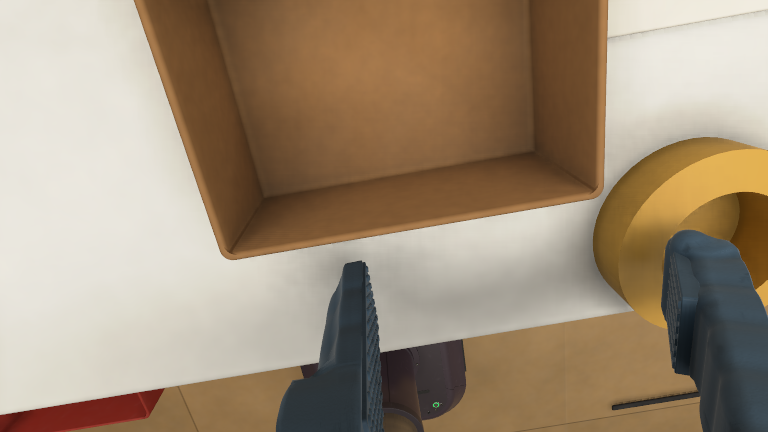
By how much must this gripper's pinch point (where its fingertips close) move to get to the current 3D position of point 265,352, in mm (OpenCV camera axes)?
(-59, 38, 36)

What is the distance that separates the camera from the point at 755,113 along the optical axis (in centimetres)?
20.0

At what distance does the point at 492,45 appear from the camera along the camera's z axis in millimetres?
181

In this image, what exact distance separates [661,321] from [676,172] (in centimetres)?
7.4

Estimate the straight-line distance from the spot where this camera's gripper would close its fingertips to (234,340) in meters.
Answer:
0.087

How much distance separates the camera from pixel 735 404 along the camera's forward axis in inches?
3.94

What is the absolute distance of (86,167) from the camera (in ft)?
0.642

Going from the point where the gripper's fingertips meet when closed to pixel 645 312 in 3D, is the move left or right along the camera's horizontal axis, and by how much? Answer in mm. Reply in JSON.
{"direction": "right", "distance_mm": 128}

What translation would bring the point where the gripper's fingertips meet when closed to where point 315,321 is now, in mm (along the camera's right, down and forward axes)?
(-31, 20, 30)

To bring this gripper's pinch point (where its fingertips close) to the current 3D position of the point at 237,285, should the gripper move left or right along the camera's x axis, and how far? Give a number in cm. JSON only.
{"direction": "left", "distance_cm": 6.9}

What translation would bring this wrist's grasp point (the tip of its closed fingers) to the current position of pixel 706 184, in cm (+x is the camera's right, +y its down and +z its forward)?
(13.8, -4.8, -1.8)

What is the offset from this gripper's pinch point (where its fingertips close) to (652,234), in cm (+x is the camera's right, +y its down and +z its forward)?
(12.1, -2.7, -1.0)

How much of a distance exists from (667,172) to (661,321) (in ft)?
0.241

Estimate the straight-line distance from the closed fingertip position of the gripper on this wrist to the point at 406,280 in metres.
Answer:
0.029

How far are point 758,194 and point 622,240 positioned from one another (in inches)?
2.49

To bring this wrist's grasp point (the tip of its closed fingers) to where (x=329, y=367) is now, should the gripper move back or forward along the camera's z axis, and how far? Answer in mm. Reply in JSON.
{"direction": "back", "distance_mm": 70}

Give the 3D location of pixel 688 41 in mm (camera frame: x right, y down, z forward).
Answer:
(129, -74, 187)

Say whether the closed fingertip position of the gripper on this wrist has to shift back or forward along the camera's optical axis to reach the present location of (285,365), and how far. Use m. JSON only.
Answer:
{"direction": "forward", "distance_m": 0.041}

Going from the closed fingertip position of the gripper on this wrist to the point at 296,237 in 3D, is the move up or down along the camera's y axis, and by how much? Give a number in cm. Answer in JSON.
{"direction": "up", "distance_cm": 2.8}

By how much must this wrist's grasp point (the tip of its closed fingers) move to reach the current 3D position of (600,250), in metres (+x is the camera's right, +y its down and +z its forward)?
(0.110, -0.019, 0.013)
